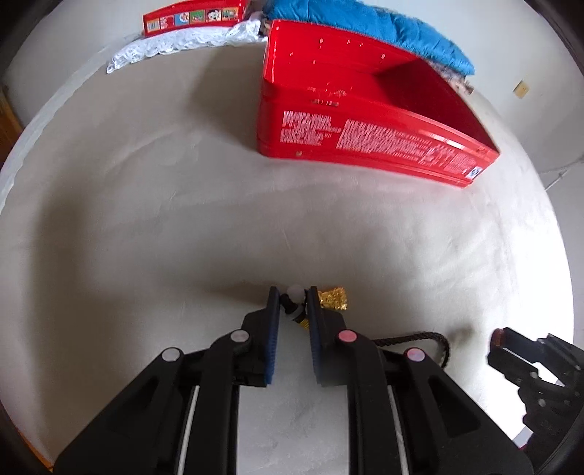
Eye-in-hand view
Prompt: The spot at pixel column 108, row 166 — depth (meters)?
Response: 0.149 meters.

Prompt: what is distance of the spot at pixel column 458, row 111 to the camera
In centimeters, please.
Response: 19.7 centimeters.

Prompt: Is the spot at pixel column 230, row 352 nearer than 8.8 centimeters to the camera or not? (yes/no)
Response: Yes.

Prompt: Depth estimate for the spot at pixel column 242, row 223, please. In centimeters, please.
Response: 14.7 centimeters.

